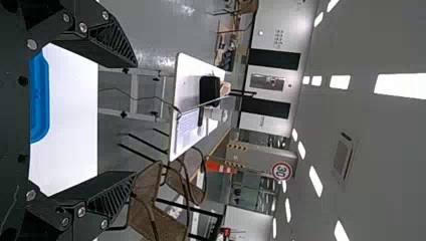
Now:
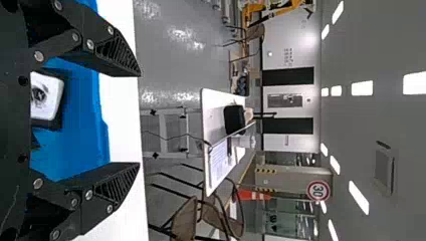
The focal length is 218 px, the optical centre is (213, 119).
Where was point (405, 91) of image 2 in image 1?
[375, 90]
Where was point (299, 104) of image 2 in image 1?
[280, 89]
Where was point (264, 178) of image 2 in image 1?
[235, 153]
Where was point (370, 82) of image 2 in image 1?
[348, 77]
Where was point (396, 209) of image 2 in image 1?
[344, 194]
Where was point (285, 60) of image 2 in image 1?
[275, 42]
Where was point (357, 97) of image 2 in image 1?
[333, 90]
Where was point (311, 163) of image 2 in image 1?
[281, 146]
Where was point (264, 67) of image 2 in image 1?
[253, 46]
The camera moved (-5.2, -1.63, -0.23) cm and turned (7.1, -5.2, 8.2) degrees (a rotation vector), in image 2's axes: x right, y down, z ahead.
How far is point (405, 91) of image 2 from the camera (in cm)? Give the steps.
Match in image 1: (375, 90)
Lens distortion: small
Without the rotation = (375, 90) rotated by (-7.1, 5.2, -8.2) degrees = (401, 90)
Disparity in x = 401 - 405 = -4 px, too small to triangulate
Depth by eye ~ 296.1 cm
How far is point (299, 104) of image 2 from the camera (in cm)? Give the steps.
Match in image 1: (280, 89)
Lens distortion: small
Without the rotation = (280, 89) rotated by (-7.1, 5.2, -8.2) degrees = (298, 105)
Disparity in x = 298 - 299 = -1 px, too small to triangulate
Depth by eye ~ 823.9 cm
